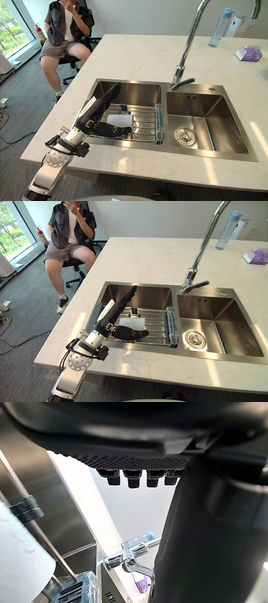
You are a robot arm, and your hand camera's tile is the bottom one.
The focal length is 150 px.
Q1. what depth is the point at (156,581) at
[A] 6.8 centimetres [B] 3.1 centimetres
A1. [A]

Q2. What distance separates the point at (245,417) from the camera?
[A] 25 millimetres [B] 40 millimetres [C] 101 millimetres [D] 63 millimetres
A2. [B]

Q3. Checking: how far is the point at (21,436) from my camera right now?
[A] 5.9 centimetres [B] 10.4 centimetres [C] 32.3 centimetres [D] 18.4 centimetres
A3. [C]

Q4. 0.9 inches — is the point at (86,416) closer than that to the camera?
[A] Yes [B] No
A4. [B]

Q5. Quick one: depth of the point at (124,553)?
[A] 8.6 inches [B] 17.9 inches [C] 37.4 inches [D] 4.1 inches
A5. [B]

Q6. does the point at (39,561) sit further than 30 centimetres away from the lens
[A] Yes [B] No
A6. [B]

